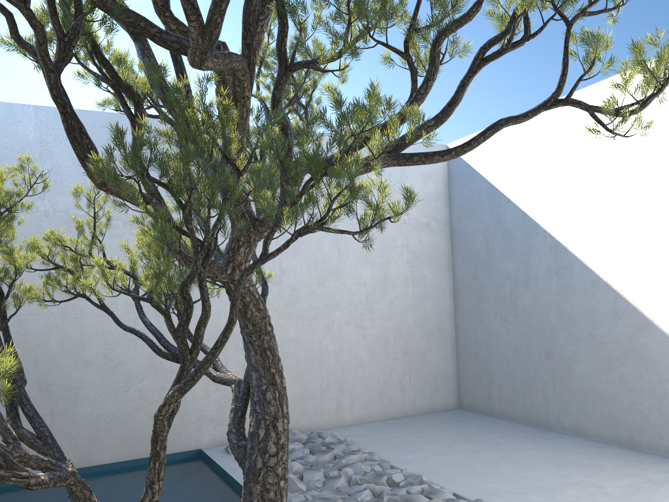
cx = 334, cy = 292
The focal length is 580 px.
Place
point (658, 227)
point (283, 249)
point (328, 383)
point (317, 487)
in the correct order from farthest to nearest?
point (328, 383) > point (658, 227) > point (317, 487) > point (283, 249)

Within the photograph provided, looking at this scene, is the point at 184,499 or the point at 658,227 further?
the point at 658,227

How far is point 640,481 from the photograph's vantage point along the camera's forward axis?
354 cm

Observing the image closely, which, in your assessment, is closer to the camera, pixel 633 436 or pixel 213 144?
pixel 213 144

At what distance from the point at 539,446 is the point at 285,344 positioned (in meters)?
2.27

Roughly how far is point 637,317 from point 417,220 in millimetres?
2346

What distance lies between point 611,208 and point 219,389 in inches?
135

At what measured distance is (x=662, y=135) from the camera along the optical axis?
13.0 feet

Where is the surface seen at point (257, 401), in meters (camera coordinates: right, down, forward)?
(-0.27, 0.38, 2.02)

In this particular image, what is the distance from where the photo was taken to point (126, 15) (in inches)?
47.9

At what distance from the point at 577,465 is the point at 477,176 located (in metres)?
2.88

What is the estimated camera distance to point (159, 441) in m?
1.71

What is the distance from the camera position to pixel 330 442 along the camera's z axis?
184 inches

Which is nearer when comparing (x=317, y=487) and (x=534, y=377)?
(x=317, y=487)

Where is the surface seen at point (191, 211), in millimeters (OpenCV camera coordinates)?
(-326, -186, 1322)

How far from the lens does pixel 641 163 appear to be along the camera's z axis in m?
4.10

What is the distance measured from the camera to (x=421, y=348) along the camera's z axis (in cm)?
584

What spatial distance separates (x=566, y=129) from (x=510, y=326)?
5.80 ft

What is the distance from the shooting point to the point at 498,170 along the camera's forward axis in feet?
17.6

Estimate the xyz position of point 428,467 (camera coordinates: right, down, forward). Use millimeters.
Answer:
(651, 1213, 4012)

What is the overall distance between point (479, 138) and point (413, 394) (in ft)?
14.8

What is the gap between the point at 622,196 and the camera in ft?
13.9

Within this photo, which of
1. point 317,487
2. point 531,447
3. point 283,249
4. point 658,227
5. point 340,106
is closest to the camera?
point 340,106
